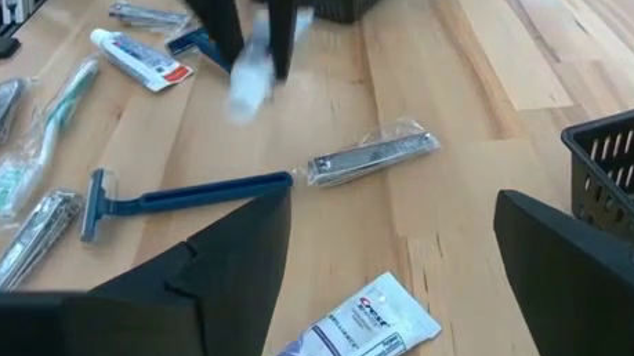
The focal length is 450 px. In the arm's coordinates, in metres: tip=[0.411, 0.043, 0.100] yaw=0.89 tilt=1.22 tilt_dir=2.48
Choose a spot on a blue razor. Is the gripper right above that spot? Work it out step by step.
Blue razor: at (245, 188)
Going straight down, the gripper lands: below the image
Gap right in the image ≈ -0.083 m
Gap up in the image ≈ 0.100 m
Image right, in the arm's axes = (cos(yaw), sin(yaw)) = (cos(0.89), sin(0.89)) = (0.629, 0.777)
Image up, in the arm's axes = (-sin(yaw), cos(yaw)) = (-0.777, 0.629)
Move = gap right × image right + gap up × image up = -0.083 × (0.629, 0.777) + 0.100 × (-0.777, 0.629) = (-0.130, -0.002) m
Goal = tip + move = (0.411, 0.043) + (-0.130, -0.002) = (0.281, 0.041) m
Length of the move = √((-0.130)² + (-0.002)²) = 0.130 m
Lined up (within 0.02 m)? 0.130 ≥ 0.02, so no
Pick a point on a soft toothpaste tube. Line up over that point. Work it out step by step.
Soft toothpaste tube: at (140, 61)
Going straight down, the gripper lands: below the image
Gap right in the image ≈ -0.190 m
Gap up in the image ≈ 0.230 m
Image right, in the arm's axes = (cos(yaw), sin(yaw)) = (cos(0.89), sin(0.89)) = (0.629, 0.777)
Image up, in the arm's axes = (-sin(yaw), cos(yaw)) = (-0.777, 0.629)
Move = gap right × image right + gap up × image up = -0.190 × (0.629, 0.777) + 0.230 × (-0.777, 0.629) = (-0.298, -0.003) m
Goal = tip + move = (0.411, 0.043) + (-0.298, -0.003) = (0.113, 0.040) m
Length of the move = √((-0.298)² + (-0.003)²) = 0.298 m
Lined up before the move (within 0.02 m)? 0.298 ≥ 0.02, so no
